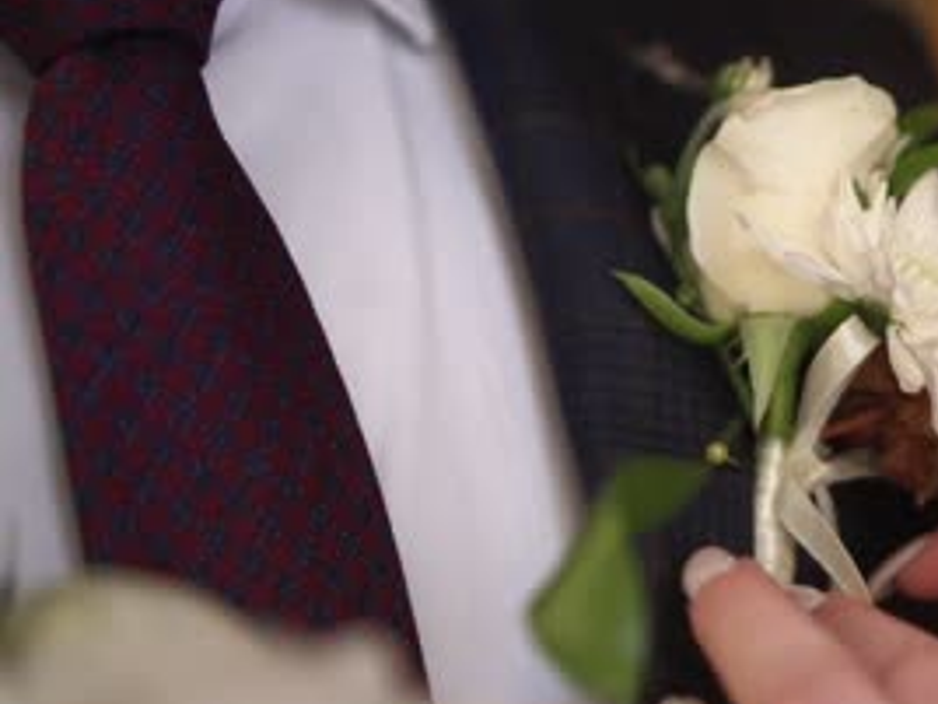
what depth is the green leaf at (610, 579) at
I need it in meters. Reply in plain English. In this image, the depth of the green leaf at (610, 579) is roughly 0.414 meters.
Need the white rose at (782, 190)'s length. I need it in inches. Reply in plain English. Judging from the image, the white rose at (782, 190) is about 2.0 inches long.
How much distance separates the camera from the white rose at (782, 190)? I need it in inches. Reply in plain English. The distance between the lens and the white rose at (782, 190) is 20.3 inches.
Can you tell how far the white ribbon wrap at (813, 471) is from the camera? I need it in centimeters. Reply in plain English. The camera sees the white ribbon wrap at (813, 471) at a depth of 53.5 centimeters.
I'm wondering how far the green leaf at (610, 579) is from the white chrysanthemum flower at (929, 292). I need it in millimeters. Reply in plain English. The direct distance between the white chrysanthemum flower at (929, 292) and the green leaf at (610, 579) works out to 115 millimeters.
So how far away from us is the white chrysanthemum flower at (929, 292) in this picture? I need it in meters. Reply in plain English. Measured from the camera, the white chrysanthemum flower at (929, 292) is 0.506 meters away.
